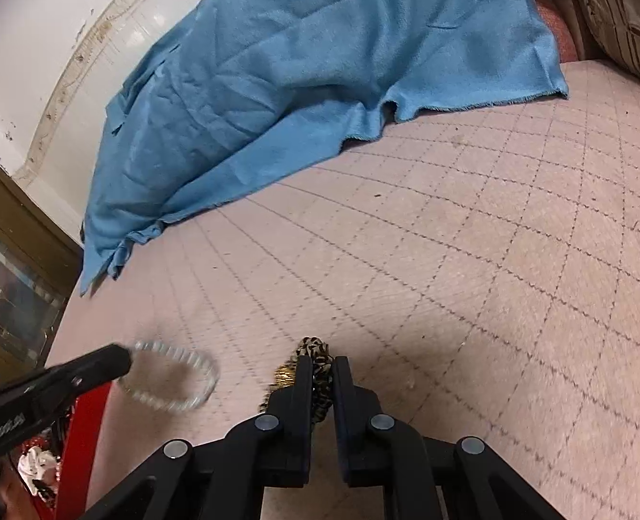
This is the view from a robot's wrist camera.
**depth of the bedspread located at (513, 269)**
It's about 13.0 centimetres away.

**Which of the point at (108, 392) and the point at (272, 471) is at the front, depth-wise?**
the point at (272, 471)

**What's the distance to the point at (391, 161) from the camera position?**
24.8 centimetres.

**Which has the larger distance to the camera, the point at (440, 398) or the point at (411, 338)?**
The point at (411, 338) sits farther back.

